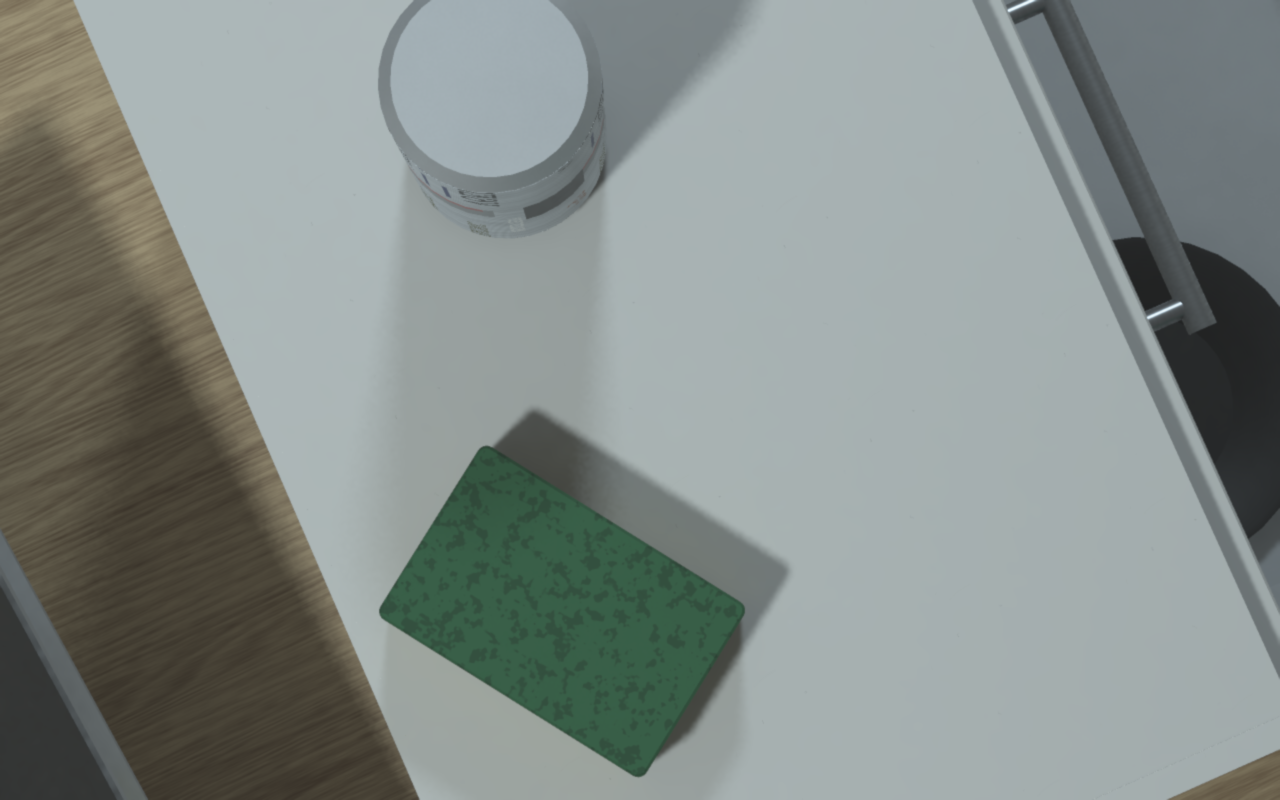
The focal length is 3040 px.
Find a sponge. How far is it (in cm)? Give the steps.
Position in the image: (562, 611)
Opposite edges: (429, 528), (694, 693)
Size in the image = √((694 − 429)² + (693 − 528)²) = 312 px
True size ≈ 9.9 cm
Distance from the camera = focal length × true size / size in the image = 3040 × 9.9 / 312 = 96.5 cm
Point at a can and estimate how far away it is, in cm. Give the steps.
Position in the image: (496, 110)
Opposite edges: (385, 119), (605, 119)
Size in the image = 605 − 385 = 220 px
True size ≈ 6.5 cm
Distance from the camera = focal length × true size / size in the image = 3040 × 6.5 / 220 = 89.8 cm
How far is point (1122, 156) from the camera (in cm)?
108.9
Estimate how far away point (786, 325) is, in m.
1.01
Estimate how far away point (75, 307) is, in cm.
133.2
